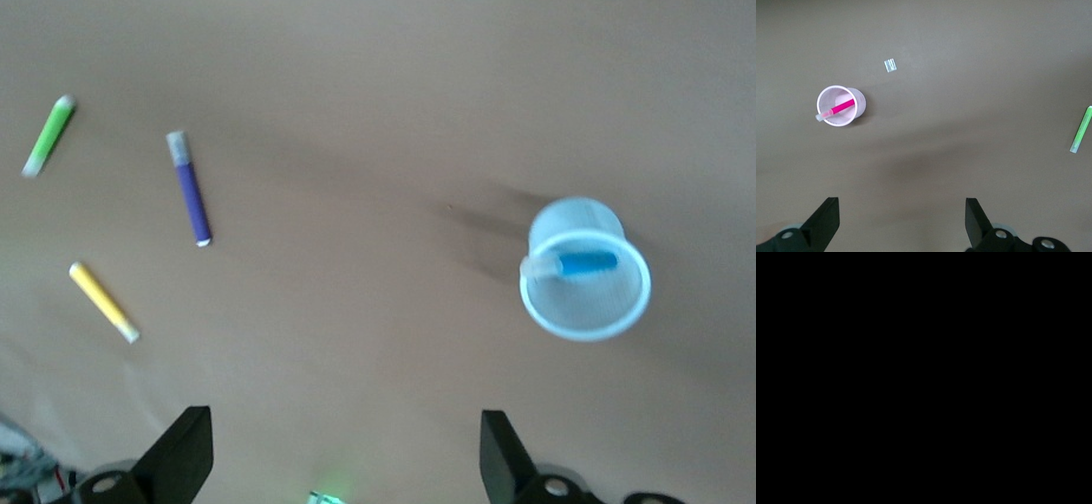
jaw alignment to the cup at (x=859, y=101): 12.7 cm left / 8.1 cm up
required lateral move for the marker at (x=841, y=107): left
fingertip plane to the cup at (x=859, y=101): 35.1 cm
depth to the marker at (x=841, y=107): 50.7 cm
